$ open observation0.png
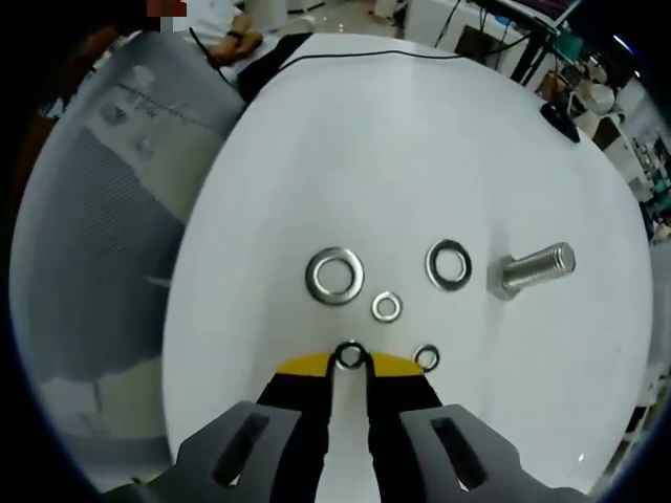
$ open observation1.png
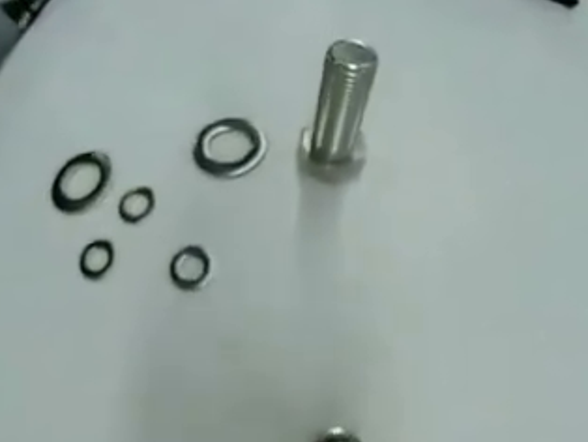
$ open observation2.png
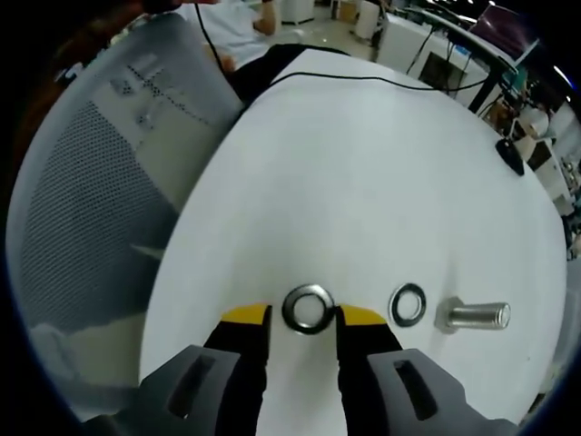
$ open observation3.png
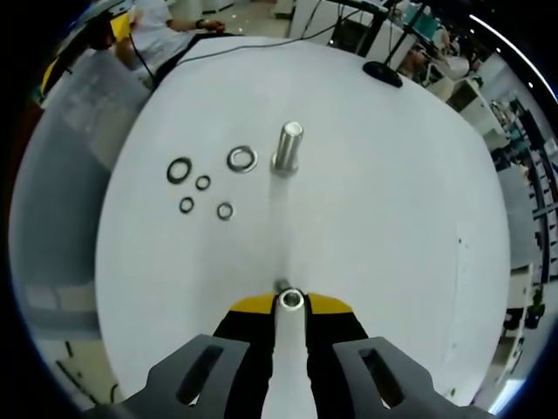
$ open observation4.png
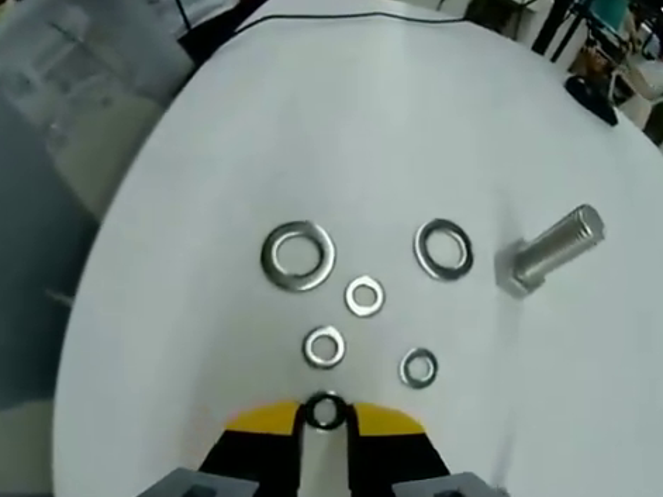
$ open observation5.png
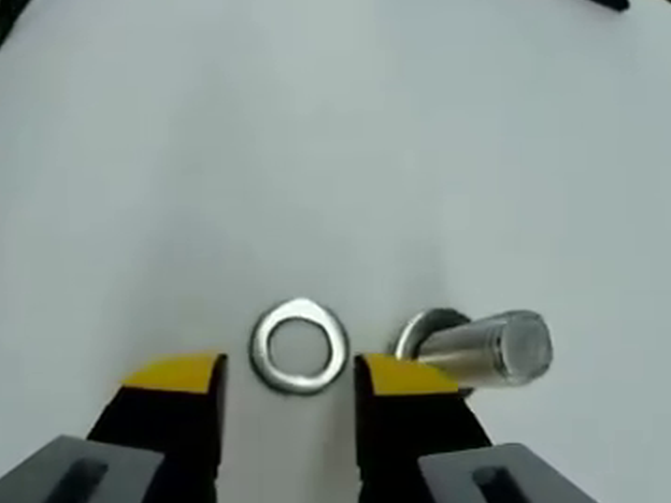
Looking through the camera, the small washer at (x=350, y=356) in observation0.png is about 12.5 cm away.
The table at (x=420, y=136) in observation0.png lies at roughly 16.6 cm from the camera.
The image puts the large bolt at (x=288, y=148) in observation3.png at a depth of 16.1 cm.
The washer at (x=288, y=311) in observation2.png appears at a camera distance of 12.1 cm.
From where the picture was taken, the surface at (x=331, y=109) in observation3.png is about 24.4 cm away.
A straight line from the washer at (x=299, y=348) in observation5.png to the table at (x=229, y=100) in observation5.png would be 11.2 cm long.
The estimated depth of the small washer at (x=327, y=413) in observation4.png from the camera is 11.6 cm.
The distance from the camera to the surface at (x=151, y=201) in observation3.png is 17.5 cm.
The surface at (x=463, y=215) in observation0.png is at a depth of 14.7 cm.
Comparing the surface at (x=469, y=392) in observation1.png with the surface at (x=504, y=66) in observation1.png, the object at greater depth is the surface at (x=504, y=66) in observation1.png.
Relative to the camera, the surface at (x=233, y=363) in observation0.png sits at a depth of 12.3 cm.
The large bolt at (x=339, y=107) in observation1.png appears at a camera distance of 14.8 cm.
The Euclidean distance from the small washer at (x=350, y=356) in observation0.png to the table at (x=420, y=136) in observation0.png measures 18.2 cm.
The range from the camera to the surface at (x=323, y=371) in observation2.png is 10.5 cm.
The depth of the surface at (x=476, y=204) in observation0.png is 15.0 cm.
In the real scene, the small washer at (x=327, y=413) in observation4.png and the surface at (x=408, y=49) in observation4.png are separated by 30.4 cm, point to point.
